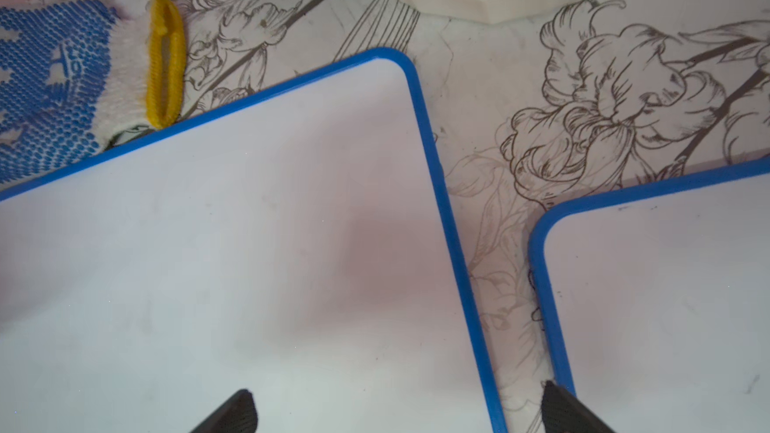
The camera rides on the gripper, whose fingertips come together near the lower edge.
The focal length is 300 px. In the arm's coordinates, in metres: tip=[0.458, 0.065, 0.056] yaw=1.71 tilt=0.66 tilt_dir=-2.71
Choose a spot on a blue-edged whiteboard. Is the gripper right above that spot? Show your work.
Blue-edged whiteboard: pixel (244, 256)
Going straight down, the gripper lands at: (420, 373)
Error right in the image ≈ -0.095 m
Error up in the image ≈ 0.052 m
Image right, in the arm's axes = (cos(yaw), sin(yaw)) = (cos(1.71), sin(1.71)) = (-0.139, 0.990)
Image up, in the arm's axes = (-sin(yaw), cos(yaw)) = (-0.990, -0.139)
Move = error right × image right + error up × image up = -0.095 × (-0.139, 0.990) + 0.052 × (-0.990, -0.139) = (-0.038, -0.101) m
Goal = tip + move = (0.458, 0.065) + (-0.038, -0.101) = (0.420, -0.036) m
Length of the move = √((-0.038)² + (-0.101)²) = 0.108 m
Lined up (within 0.02 m)? 0.108 ≥ 0.02, so no
